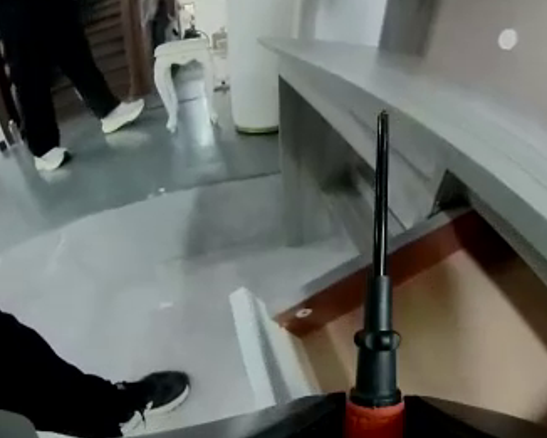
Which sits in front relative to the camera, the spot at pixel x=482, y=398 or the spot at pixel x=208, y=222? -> spot at pixel x=482, y=398
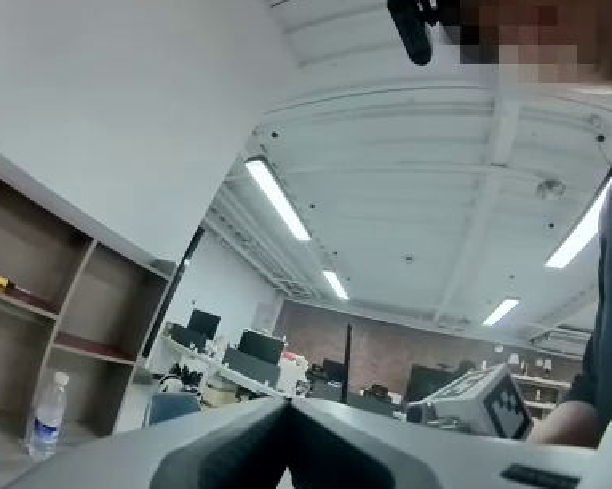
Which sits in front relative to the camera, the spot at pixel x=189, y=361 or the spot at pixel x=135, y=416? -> spot at pixel x=135, y=416
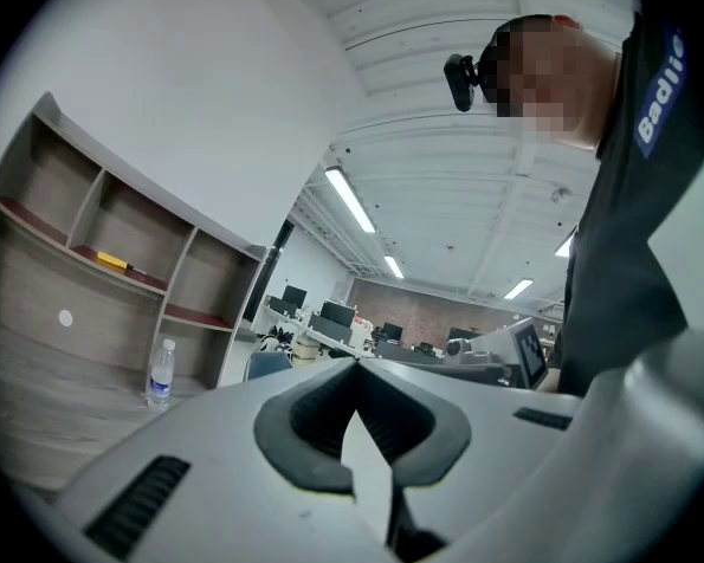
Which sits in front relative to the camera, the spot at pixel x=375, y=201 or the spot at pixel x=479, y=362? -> spot at pixel x=479, y=362
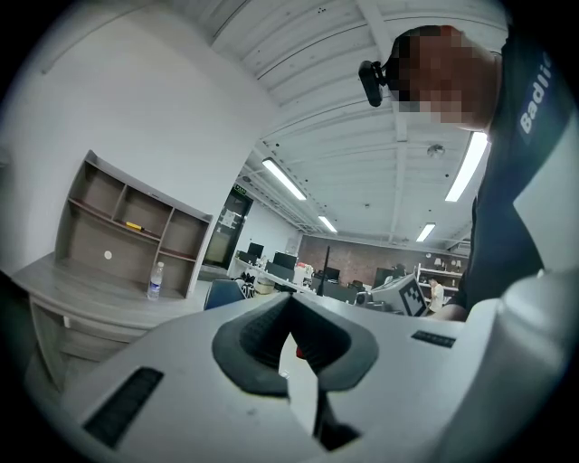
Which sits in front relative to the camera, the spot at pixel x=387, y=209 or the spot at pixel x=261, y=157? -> spot at pixel x=261, y=157
